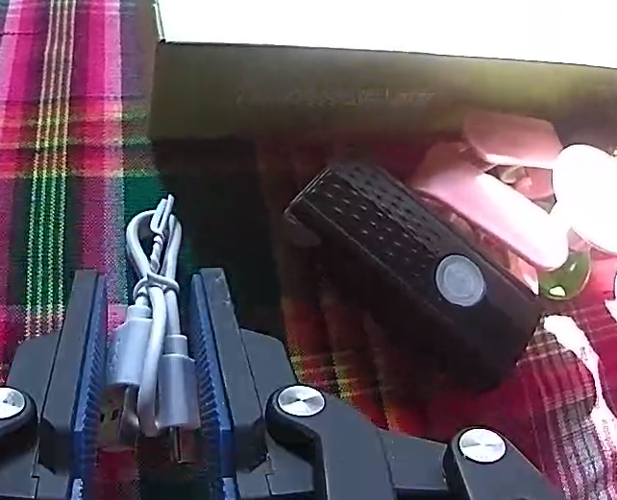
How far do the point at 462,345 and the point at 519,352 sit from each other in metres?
0.015

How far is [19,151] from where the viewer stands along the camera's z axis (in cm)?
14.4

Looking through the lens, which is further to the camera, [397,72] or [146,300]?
[397,72]

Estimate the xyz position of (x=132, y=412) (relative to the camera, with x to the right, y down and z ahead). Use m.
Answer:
(-0.031, 0.031, 0.103)

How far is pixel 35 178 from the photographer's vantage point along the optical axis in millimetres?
141

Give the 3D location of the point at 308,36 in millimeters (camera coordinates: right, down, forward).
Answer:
(2, -72, 194)

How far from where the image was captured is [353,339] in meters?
0.146

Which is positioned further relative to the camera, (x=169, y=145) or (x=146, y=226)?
(x=169, y=145)

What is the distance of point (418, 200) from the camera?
14.4 cm

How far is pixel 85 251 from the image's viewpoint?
0.447ft

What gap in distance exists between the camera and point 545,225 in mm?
150

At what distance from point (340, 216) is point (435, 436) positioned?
5.9 cm

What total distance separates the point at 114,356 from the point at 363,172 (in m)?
0.073

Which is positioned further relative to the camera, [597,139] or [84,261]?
[597,139]

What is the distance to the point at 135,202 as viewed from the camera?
0.481 feet

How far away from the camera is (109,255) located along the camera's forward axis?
13.8 cm

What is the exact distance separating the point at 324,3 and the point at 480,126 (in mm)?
83
